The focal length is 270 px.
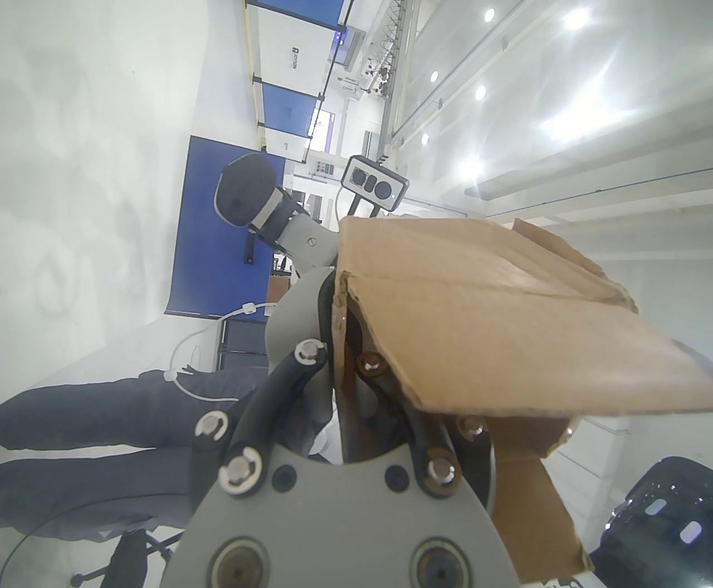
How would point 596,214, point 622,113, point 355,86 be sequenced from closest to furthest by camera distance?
point 622,113 < point 596,214 < point 355,86

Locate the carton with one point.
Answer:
(473, 313)

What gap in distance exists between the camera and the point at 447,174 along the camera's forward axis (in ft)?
18.870

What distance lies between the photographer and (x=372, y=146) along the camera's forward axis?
6.288 meters

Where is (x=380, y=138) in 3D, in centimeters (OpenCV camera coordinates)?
(78.5, -351.8, 597.6)

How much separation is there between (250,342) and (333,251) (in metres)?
3.819

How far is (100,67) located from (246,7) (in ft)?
13.378

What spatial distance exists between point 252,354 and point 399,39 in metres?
6.393

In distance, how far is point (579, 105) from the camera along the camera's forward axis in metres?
3.437

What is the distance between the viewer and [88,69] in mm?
220

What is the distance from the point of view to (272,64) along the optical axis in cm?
351.8

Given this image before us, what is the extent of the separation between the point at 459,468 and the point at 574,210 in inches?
216.64

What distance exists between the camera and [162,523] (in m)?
0.589

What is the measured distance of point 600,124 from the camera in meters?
3.376

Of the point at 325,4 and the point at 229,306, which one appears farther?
the point at 325,4

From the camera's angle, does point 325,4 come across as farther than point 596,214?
No

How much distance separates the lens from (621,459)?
354.1 centimetres

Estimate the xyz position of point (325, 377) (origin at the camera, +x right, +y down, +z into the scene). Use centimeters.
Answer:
(-0.7, 2.9, 9.3)
